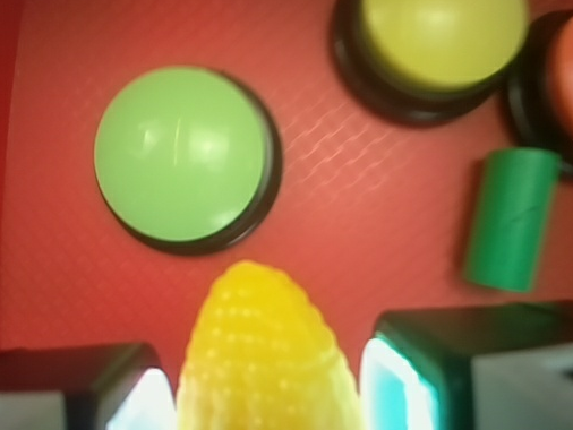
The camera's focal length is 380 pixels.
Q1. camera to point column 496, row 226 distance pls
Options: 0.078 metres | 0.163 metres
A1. 0.163 metres

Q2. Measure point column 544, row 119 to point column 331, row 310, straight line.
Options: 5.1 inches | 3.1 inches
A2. 5.1 inches

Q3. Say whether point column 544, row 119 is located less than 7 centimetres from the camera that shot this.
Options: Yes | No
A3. No

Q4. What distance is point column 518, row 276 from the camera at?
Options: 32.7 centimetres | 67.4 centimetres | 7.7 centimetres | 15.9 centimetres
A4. 15.9 centimetres

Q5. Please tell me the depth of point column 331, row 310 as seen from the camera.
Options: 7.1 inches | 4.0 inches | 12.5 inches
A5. 7.1 inches

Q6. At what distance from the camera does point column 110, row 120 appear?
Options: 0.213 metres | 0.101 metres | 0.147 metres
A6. 0.147 metres

